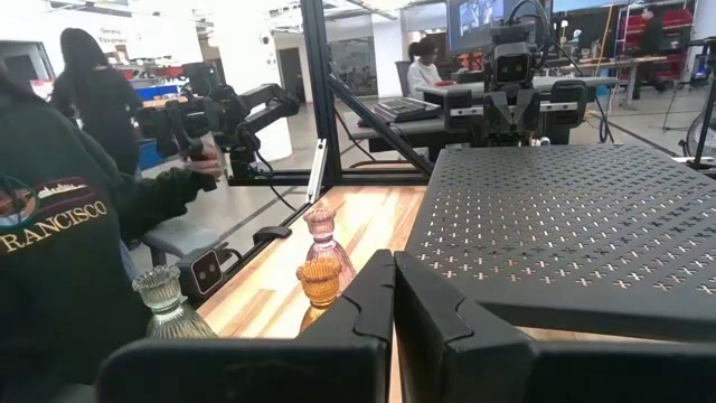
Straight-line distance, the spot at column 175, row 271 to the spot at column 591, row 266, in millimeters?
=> 324 millimeters
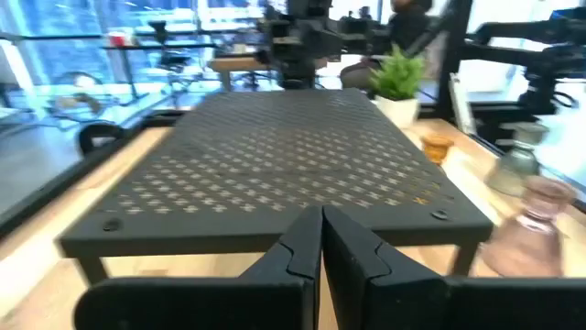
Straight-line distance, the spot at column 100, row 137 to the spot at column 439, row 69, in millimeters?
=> 850 millimeters
